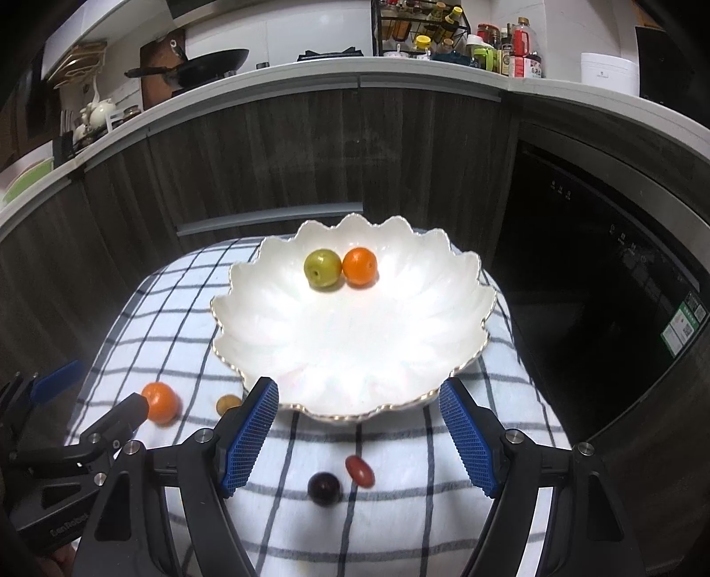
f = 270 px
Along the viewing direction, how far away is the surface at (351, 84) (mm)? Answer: It's about 466 millimetres away.
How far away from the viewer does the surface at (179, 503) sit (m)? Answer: The surface at (179, 503) sits about 0.153 metres away.
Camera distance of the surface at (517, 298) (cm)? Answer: It's roughly 65.2 centimetres from the lens.
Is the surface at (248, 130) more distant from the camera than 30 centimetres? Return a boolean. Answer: True
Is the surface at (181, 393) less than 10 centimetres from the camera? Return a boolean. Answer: False
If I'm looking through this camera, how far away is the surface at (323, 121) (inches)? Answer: I'd say 20.9 inches.
